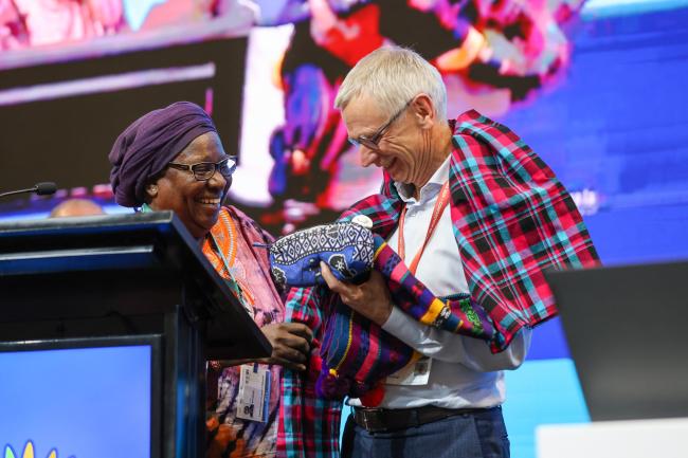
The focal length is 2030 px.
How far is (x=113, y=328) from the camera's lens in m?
3.30

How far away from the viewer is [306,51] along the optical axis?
7.20 metres

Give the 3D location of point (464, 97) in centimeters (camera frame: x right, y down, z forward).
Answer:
(40, -43, 671)

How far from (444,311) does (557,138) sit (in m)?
2.42

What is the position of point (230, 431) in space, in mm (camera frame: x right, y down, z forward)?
(-262, 465, 4660)

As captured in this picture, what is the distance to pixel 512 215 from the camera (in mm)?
4332

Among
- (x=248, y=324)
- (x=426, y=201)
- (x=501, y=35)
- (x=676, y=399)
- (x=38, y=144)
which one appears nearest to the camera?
(x=676, y=399)

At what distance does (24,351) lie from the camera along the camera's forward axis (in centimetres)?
317

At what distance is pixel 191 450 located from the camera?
10.7 feet

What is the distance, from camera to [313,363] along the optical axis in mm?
4734

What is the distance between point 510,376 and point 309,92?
1459mm

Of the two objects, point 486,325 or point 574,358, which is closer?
point 574,358

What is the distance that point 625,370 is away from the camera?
2.40 metres

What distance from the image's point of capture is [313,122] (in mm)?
7066

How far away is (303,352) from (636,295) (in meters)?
2.37

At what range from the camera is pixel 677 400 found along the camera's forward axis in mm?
2406

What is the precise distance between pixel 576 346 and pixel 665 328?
0.36 feet

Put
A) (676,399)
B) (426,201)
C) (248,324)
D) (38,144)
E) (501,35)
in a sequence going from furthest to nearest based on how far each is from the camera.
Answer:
(38,144), (501,35), (426,201), (248,324), (676,399)

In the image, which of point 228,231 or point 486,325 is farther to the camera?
point 228,231

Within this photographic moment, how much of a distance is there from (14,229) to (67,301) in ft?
0.86

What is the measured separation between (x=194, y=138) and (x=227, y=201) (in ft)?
6.90

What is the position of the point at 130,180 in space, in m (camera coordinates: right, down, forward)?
(-0.53, -0.12, 5.06)

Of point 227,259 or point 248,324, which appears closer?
point 248,324
